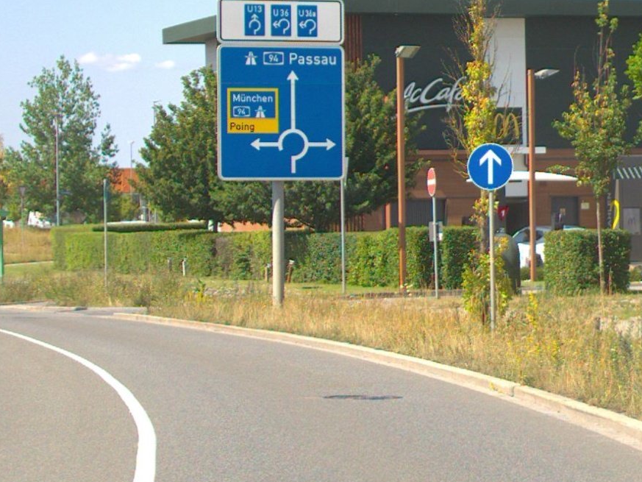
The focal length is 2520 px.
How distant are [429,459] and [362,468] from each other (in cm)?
75

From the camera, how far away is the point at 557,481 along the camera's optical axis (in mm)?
15987

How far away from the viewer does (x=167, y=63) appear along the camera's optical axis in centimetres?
4859

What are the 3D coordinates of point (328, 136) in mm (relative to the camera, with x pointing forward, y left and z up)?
(49071, -138, 2019)

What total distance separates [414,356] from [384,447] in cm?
1328

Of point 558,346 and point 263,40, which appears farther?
point 263,40

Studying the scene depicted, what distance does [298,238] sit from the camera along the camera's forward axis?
72.6 meters

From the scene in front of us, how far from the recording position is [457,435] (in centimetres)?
1972

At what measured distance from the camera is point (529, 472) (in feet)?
54.2

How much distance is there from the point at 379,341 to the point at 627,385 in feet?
43.9

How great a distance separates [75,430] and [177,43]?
2894cm

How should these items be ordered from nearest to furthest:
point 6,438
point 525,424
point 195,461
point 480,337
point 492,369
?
point 195,461 → point 6,438 → point 525,424 → point 492,369 → point 480,337

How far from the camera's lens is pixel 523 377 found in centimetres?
2654

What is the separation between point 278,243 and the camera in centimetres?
7490

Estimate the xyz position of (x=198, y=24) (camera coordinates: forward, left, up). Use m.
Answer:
(48.46, 2.34, 4.12)

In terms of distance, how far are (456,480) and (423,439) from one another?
3260 millimetres

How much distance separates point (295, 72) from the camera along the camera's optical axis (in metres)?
48.9

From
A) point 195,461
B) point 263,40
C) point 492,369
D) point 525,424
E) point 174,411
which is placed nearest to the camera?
point 195,461

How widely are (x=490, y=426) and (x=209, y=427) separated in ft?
7.52

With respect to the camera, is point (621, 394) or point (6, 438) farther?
point (621, 394)

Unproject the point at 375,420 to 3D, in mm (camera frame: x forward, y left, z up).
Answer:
(21387, -460, -1511)

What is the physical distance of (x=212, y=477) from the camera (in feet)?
53.1

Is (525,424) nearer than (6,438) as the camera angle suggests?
No
